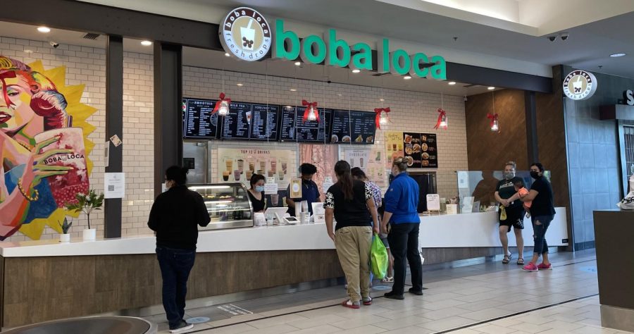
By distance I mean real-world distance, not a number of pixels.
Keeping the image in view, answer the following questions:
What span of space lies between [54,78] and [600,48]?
29.1ft

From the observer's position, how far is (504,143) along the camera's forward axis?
11031mm

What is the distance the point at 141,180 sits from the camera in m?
7.55

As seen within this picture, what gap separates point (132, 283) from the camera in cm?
511

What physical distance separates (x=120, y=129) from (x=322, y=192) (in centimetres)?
461

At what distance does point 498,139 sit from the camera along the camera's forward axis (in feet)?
36.6

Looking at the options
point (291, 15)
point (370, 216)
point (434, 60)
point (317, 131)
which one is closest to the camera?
point (370, 216)

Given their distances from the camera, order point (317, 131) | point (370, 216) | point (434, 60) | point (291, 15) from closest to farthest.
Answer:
point (370, 216) → point (291, 15) → point (434, 60) → point (317, 131)

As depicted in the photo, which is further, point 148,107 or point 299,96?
point 299,96

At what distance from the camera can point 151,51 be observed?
7496 millimetres

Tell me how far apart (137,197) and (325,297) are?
3349 millimetres

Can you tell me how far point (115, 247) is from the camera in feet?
16.4

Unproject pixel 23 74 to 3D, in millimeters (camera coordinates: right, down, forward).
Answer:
(-3942, -1244, 6680)

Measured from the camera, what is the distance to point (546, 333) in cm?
431

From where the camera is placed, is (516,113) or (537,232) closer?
(537,232)

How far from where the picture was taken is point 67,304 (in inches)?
187

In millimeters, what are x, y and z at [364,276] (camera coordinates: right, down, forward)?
(530, 1221, 5543)

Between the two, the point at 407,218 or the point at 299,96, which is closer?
the point at 407,218

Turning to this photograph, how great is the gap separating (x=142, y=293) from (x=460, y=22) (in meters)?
5.48

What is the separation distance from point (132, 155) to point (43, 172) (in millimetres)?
1221

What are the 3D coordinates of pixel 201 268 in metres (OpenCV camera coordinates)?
(-1.28, 1.12, 5.53)

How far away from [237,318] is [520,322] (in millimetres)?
2775

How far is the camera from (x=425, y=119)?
36.8 ft
